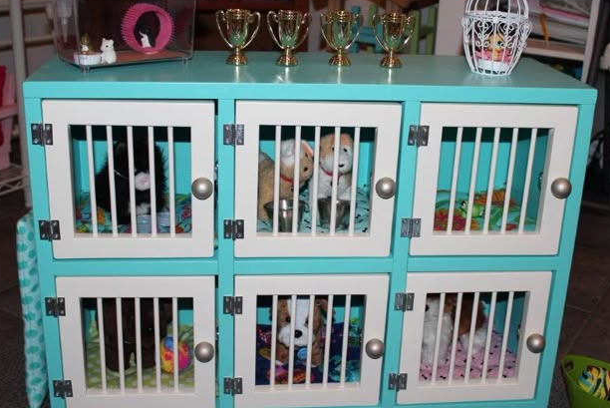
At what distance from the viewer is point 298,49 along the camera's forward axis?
3088 mm

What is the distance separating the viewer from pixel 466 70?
55.6 inches

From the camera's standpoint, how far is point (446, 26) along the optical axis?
2269 millimetres

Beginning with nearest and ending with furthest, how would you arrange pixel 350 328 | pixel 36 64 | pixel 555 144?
pixel 555 144 < pixel 350 328 < pixel 36 64

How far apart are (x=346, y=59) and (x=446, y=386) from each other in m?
0.64

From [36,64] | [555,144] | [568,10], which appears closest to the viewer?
[555,144]

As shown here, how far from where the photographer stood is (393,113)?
1261 millimetres

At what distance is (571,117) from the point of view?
4.27 ft

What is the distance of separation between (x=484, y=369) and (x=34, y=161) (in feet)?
2.92

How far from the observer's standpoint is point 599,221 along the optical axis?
8.13 feet

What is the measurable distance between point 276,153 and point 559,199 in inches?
19.8

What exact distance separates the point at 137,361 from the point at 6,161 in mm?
1351

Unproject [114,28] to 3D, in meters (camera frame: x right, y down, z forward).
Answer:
(-0.33, -0.30, 1.34)

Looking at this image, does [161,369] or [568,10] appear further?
[568,10]

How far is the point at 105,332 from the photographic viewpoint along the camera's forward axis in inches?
57.4

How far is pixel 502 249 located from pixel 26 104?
2.75 ft

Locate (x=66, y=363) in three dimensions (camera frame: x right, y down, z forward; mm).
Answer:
(-419, 280, 1353)

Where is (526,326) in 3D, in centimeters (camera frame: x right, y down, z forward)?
(41, 23, 142)

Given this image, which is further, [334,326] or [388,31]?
[334,326]

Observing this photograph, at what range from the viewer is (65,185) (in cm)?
125

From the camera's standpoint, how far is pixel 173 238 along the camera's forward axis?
130cm

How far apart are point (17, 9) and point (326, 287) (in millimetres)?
1381

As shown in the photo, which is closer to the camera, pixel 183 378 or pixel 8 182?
pixel 183 378
